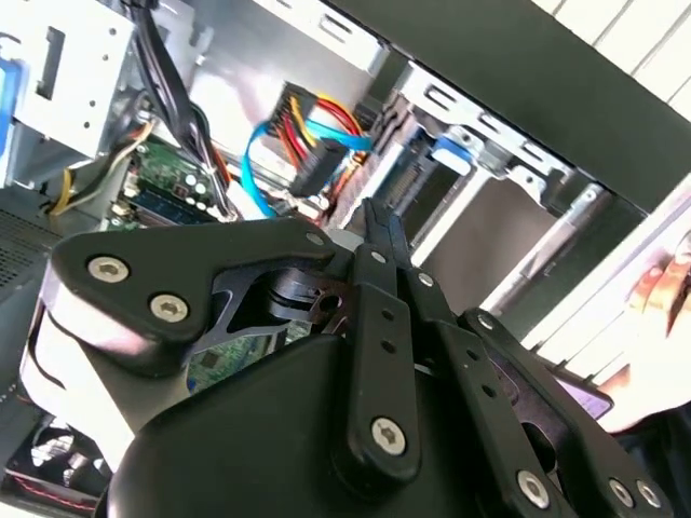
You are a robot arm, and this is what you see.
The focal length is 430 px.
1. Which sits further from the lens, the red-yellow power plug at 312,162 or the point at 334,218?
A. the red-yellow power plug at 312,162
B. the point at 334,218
B.
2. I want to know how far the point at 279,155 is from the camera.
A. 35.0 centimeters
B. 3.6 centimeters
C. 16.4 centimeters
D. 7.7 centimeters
A.
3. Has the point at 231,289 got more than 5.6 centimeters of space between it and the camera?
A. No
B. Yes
B.
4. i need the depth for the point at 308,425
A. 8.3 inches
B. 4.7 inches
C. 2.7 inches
C.
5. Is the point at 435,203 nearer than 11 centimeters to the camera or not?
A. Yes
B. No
B.
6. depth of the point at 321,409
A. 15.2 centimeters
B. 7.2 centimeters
B.
